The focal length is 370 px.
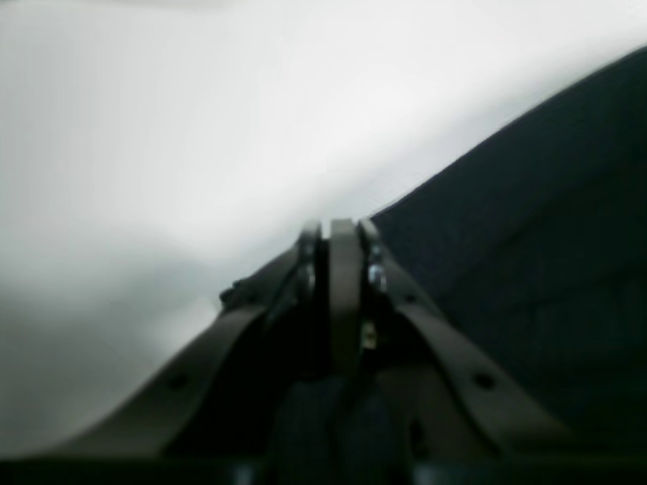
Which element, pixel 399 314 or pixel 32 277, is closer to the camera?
pixel 399 314

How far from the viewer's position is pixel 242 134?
24.6 cm

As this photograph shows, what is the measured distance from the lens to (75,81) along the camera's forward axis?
10.28 inches

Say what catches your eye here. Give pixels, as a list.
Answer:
- T-shirt (602, 256)

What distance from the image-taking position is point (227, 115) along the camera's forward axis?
0.249 m

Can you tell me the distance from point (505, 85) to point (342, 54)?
0.106 meters

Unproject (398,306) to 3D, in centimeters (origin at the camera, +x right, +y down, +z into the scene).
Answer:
(1.7, 1.4, 8.2)

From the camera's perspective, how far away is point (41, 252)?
0.799ft

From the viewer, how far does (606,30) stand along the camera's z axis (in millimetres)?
219

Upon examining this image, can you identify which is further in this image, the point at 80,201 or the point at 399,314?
the point at 80,201

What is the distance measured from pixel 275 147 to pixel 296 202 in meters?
0.040

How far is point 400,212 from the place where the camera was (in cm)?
21.2

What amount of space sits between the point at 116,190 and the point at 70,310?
0.274 ft

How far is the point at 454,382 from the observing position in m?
0.061

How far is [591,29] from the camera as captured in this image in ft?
0.725

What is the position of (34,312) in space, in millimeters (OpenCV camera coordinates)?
(-186, 46, 240)

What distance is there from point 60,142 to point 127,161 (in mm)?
49
